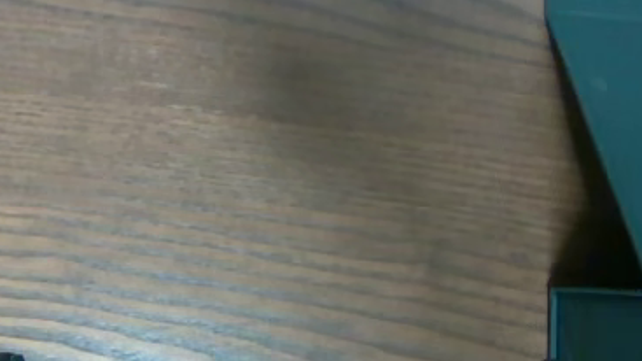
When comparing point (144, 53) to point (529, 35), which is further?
point (529, 35)

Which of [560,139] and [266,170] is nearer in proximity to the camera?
[266,170]

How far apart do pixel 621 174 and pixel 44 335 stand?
298 mm

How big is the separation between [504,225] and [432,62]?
10.1 cm

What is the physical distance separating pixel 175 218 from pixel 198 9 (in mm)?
121

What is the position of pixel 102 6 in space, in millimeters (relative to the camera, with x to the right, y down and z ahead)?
(-126, -100, 318)

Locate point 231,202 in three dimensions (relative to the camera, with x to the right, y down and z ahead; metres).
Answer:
(-0.049, 0.012, 0.309)

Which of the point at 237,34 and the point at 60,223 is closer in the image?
the point at 60,223

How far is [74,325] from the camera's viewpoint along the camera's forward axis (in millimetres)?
287

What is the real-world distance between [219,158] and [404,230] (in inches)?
4.31

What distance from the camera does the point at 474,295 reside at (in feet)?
1.039

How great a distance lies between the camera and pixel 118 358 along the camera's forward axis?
0.943 ft

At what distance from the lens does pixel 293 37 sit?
32.9 cm

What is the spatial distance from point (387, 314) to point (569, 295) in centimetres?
9.5

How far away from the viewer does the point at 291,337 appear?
300 millimetres

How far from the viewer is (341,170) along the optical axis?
31.9cm

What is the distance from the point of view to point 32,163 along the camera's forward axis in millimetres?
298

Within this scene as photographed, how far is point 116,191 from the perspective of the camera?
0.989 feet

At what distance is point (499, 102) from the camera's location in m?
0.337

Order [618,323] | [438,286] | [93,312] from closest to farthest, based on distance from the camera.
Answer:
[618,323] → [93,312] → [438,286]

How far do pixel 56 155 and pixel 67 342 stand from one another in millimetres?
101

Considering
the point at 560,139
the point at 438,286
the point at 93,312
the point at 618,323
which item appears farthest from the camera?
the point at 560,139

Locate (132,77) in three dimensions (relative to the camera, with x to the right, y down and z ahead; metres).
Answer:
(-0.107, -0.058, 0.313)
